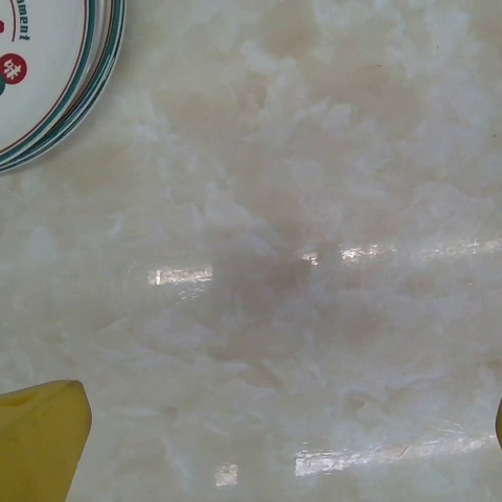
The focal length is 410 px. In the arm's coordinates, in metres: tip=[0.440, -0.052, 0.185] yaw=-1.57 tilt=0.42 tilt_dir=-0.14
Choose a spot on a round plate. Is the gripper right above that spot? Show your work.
Round plate: pixel (23, 68)
Spot straight below the gripper: (276, 298)
Offset right in the picture ≈ -0.138 m
Offset up in the picture ≈ 0.129 m
Picture right, in the arm's axes = (cos(yaw), sin(yaw)) = (cos(-1.57), sin(-1.57)) = (0.001, -1.000)
Picture up, in the arm's axes = (-sin(yaw), cos(yaw)) = (1.000, 0.001)
Move = offset right × picture right + offset up × picture up = -0.138 × (0.001, -1.000) + 0.129 × (1.000, 0.001) = (0.129, 0.138) m
New position = tip + move = (0.440, -0.052) + (0.129, 0.138) = (0.569, 0.086) m
Length of the move = √(0.129² + 0.138²) = 0.189 m
Lined up (within 0.02 m)? 0.189 ≥ 0.02, so no
